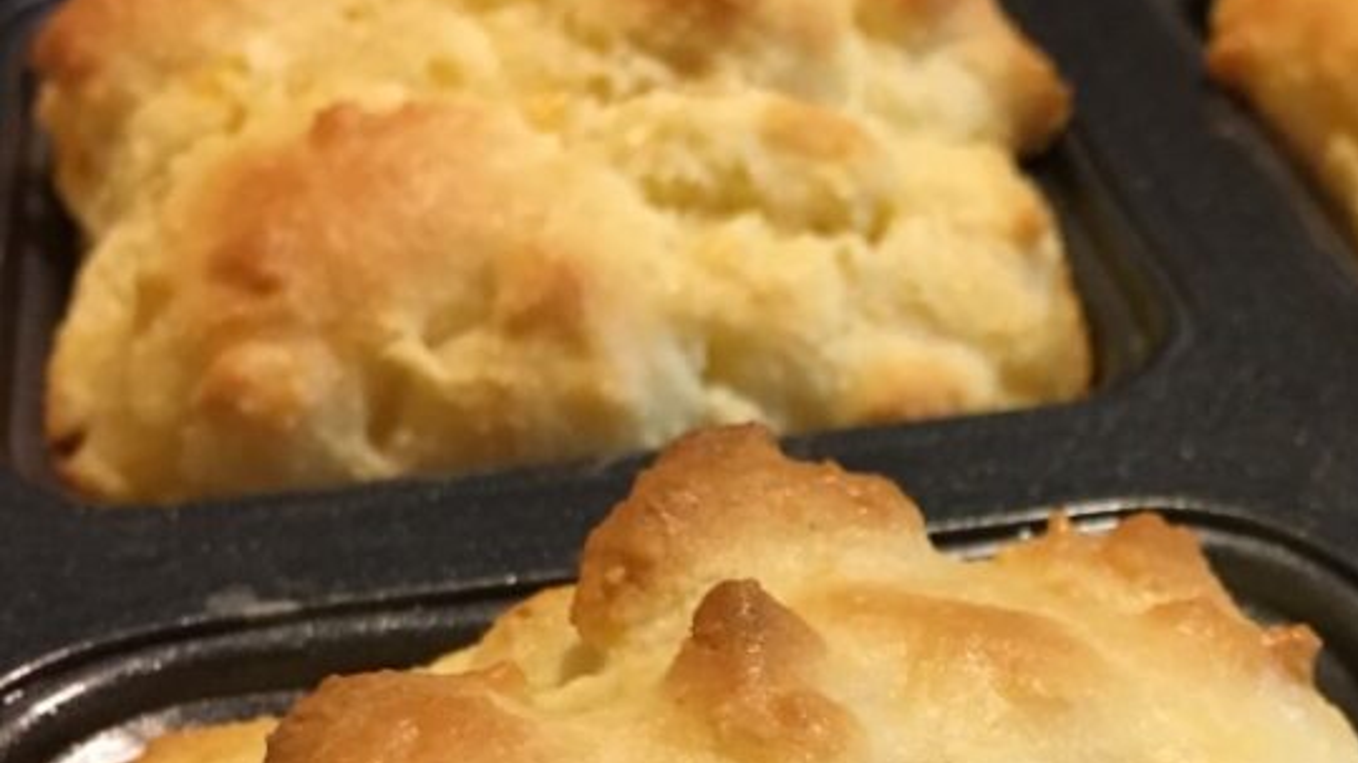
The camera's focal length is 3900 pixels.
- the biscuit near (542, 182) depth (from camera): 23.3 cm
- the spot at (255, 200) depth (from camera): 23.1 cm
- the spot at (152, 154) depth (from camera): 24.1 cm
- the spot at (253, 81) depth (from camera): 24.2 cm
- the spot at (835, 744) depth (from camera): 18.4 cm
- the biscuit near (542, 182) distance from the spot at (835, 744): 6.3 cm
